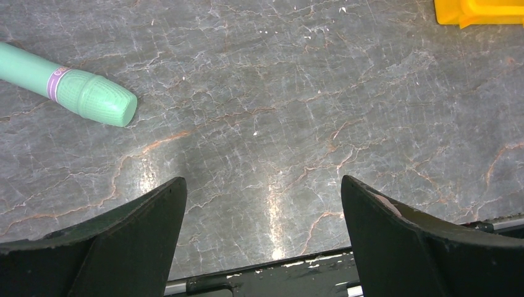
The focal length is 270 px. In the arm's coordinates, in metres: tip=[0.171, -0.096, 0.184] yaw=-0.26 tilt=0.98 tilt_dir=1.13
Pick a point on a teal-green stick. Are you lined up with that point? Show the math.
Teal-green stick: at (86, 93)
Going straight down, the gripper lands at: (225, 175)
Gap right in the picture: about -0.136 m
Gap up in the picture: about 0.078 m
Picture right, in the arm's axes = (cos(yaw), sin(yaw)) = (cos(-0.26), sin(-0.26)) = (0.966, -0.257)
Picture up, in the arm's axes = (-sin(yaw), cos(yaw)) = (0.257, 0.966)
Move = gap right * picture right + gap up * picture up = -0.136 * (0.966, -0.257) + 0.078 * (0.257, 0.966) = (-0.111, 0.110) m
New position = tip + move = (0.171, -0.096) + (-0.111, 0.110) = (0.060, 0.014) m
Distance to move = sqrt((-0.111)^2 + 0.110^2) = 0.156 m
Lined up (within 0.02 m)? 0.156 >= 0.02, so no
